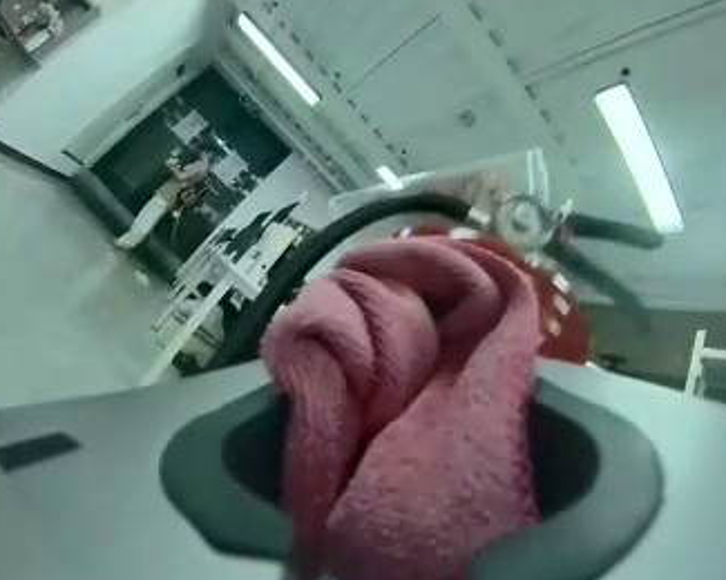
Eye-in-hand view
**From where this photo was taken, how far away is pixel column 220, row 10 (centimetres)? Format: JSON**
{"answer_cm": 316}

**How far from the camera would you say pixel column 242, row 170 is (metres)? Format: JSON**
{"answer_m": 5.06}

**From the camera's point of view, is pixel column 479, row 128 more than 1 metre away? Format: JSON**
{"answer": true}

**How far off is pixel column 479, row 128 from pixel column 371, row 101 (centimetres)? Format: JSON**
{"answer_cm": 138}

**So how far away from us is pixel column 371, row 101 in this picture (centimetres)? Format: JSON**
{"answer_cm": 345}

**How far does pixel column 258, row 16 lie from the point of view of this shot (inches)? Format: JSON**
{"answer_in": 123}

